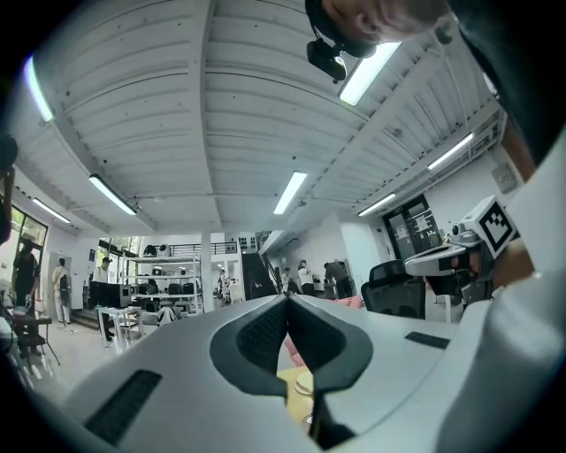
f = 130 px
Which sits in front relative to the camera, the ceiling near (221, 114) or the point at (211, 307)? ceiling near (221, 114)
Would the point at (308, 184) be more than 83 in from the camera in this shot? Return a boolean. True
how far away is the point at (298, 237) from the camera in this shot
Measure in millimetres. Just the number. 5230
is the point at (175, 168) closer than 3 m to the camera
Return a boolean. True
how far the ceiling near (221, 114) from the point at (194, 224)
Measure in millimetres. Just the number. 3010
